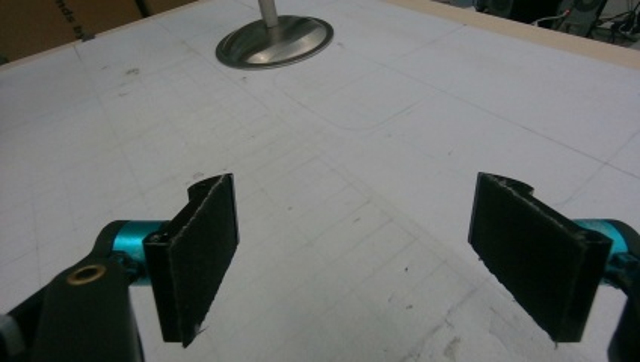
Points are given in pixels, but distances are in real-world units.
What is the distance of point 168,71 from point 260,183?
0.244 meters

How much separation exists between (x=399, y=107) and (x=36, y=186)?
30.7 cm

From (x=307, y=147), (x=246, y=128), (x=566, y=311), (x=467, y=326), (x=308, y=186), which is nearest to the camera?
(x=566, y=311)

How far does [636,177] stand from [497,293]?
12.5 cm

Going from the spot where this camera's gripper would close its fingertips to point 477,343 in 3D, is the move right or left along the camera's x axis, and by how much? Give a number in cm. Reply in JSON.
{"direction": "right", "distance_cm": 6.2}

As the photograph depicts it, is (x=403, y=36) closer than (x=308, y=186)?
No

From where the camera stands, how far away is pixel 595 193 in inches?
7.63

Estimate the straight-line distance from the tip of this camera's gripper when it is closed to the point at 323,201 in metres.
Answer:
0.104

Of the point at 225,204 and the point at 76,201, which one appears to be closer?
the point at 225,204

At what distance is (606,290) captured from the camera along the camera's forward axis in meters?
0.152

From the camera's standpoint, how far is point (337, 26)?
16.47 inches

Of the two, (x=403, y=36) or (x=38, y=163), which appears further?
(x=403, y=36)

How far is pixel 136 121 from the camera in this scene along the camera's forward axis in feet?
1.042

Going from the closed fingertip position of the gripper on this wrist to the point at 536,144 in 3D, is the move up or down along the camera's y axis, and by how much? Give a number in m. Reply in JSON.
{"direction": "up", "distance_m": 0.032}

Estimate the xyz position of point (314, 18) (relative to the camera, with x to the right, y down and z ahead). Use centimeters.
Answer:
(-0.6, -21.4, 43.1)

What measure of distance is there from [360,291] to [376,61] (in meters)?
0.254

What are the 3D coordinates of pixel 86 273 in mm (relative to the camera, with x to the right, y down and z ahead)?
(-46, 18, 64)

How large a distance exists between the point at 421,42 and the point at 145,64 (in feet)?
1.105

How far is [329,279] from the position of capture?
177 millimetres

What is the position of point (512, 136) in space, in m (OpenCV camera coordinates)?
(0.140, -0.032, 0.237)

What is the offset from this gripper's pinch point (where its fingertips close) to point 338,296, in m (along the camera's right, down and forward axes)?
(0.001, 0.054, 0.058)

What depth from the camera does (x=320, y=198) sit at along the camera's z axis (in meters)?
0.219

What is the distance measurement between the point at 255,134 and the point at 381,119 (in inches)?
4.15

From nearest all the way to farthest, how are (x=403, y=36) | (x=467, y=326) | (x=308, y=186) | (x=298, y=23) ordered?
1. (x=467, y=326)
2. (x=308, y=186)
3. (x=403, y=36)
4. (x=298, y=23)

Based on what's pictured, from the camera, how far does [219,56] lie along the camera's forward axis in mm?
395

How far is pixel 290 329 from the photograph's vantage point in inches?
6.35

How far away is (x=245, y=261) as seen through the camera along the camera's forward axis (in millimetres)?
192
